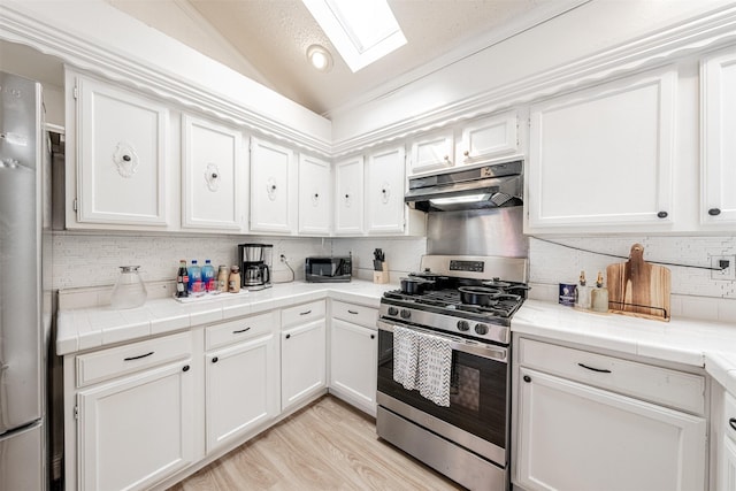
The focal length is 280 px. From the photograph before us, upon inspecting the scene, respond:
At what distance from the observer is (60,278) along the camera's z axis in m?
1.61

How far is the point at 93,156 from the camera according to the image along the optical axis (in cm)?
146

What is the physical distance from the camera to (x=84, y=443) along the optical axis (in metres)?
1.21

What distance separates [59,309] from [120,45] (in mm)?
1503

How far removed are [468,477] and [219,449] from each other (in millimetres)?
1453

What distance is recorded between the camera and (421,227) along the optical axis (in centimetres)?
243

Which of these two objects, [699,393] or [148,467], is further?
[148,467]

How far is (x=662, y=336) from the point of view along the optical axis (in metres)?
1.18

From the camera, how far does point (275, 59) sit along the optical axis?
253 centimetres

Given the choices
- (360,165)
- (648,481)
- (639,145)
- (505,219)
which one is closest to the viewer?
(648,481)

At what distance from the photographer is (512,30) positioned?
176cm

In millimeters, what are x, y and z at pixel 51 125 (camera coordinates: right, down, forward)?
(-1677, -633, 1481)

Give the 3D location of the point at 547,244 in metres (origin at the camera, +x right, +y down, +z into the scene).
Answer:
(1.22, -0.01, 1.90)

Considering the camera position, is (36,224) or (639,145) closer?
(36,224)

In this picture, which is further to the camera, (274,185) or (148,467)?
(274,185)

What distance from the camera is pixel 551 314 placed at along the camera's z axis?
5.00 feet

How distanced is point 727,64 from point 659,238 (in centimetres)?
82

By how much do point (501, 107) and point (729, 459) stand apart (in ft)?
5.94

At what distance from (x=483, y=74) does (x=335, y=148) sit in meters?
1.39

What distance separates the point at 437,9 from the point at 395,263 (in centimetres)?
196

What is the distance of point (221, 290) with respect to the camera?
2.17 metres

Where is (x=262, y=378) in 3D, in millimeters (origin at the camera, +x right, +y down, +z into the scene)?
(-703, 891, 1869)

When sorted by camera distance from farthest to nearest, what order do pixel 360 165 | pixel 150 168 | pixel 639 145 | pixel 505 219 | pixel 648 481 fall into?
pixel 360 165
pixel 505 219
pixel 150 168
pixel 639 145
pixel 648 481
